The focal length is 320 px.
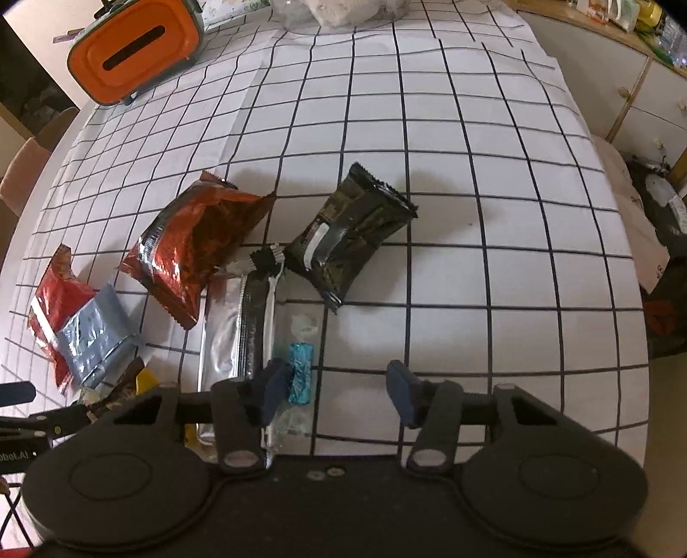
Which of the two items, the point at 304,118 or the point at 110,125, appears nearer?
the point at 304,118

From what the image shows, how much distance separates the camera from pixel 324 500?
0.046 metres

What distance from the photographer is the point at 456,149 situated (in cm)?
20.6

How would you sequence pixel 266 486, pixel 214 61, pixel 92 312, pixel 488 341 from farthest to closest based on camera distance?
pixel 214 61
pixel 92 312
pixel 488 341
pixel 266 486

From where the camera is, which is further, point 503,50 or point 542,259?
point 503,50

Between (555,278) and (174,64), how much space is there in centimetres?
49.7

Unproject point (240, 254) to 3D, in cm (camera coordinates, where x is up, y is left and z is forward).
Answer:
(2.5, 6.5, 20.8)

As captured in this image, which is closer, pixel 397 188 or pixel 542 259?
pixel 542 259

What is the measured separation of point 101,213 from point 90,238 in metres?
0.030

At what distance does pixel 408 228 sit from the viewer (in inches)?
7.56

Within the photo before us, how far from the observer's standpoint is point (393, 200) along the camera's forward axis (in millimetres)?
164

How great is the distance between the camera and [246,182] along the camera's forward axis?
230 mm

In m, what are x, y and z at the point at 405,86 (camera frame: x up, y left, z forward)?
(0.184, -0.062, 0.238)

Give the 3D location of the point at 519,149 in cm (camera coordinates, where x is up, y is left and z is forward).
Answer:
(10.8, -13.9, 19.7)

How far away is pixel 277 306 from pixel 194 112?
10.32 inches

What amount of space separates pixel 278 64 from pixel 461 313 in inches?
12.55

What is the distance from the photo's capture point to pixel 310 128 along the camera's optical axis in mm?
237

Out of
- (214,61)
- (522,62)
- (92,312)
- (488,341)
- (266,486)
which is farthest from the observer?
(214,61)

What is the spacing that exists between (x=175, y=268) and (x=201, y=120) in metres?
0.203

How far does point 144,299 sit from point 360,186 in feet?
0.587

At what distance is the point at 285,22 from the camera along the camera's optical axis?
1.021 feet

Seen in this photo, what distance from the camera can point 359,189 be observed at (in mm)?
171

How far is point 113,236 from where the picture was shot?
0.246 m
